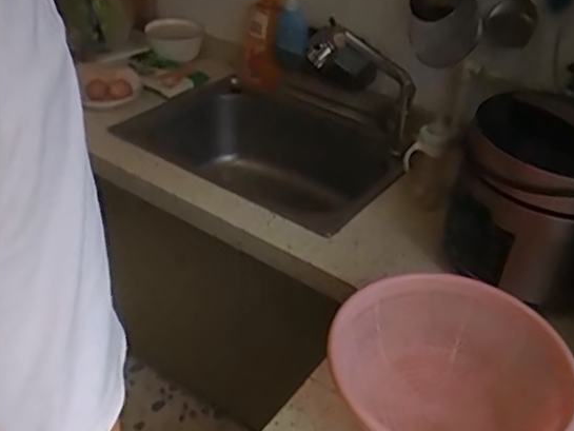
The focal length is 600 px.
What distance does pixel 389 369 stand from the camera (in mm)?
794

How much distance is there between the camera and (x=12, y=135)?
0.256m

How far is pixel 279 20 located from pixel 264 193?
15.11 inches

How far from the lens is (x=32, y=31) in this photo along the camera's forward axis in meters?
0.260

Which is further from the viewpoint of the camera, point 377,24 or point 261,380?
point 261,380

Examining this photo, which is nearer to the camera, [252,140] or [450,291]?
[450,291]

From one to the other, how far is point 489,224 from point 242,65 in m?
0.777

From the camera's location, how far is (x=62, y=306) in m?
0.318

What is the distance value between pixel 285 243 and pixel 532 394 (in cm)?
44.2

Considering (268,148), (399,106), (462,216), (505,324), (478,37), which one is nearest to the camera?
(505,324)

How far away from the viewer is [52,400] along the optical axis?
1.104 ft

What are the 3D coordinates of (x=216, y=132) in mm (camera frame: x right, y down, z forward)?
(-156, -186, 1367)

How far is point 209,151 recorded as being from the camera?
149.1 cm

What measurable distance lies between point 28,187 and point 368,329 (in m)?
0.580

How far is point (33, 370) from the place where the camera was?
0.323m

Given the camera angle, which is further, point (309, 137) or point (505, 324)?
point (309, 137)

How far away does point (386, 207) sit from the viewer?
1089 mm

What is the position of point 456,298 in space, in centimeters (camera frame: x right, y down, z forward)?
(23.3, 11.4, 81.6)

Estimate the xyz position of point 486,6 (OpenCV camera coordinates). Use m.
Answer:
(0.342, -0.358, 1.028)

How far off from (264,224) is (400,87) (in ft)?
1.337

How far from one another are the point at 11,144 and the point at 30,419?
0.538ft

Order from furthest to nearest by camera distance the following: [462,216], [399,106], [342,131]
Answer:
[342,131] > [399,106] > [462,216]

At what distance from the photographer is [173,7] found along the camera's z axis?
1.536 metres
